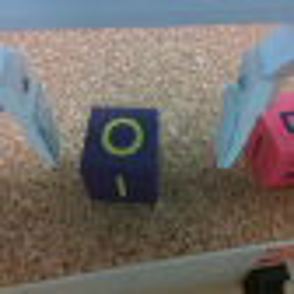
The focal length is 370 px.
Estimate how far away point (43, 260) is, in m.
0.175
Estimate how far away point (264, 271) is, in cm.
21.4
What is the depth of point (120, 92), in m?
0.232
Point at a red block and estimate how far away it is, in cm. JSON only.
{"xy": [271, 148], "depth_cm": 17.2}
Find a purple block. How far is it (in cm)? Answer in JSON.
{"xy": [120, 155], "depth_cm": 15.8}
